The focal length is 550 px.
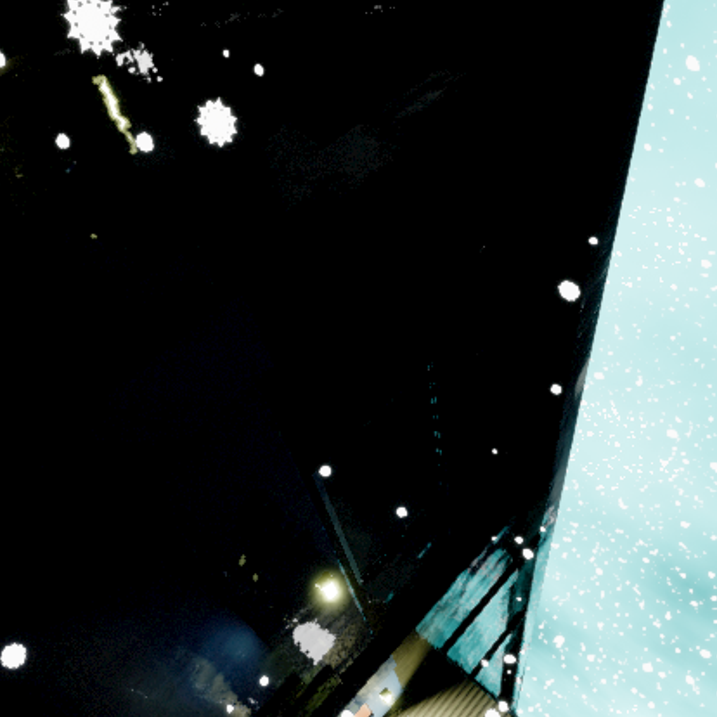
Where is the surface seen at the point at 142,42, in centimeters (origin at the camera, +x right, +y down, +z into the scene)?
(-465, -660, 1234)

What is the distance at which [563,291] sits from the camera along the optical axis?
3943 millimetres

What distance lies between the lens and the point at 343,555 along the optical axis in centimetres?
902

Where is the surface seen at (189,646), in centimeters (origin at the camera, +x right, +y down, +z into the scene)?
(-228, 391, 684)

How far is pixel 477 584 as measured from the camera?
14.8m

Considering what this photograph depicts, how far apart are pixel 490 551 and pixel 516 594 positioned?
5.56 m

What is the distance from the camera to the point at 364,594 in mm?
10349

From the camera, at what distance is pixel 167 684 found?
268 inches

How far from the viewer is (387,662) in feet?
37.8

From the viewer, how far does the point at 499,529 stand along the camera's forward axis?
1324 centimetres

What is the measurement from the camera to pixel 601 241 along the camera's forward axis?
28.1 feet

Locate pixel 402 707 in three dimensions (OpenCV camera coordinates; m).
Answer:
(1.20, 9.57, 14.18)

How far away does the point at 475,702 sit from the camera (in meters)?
14.2
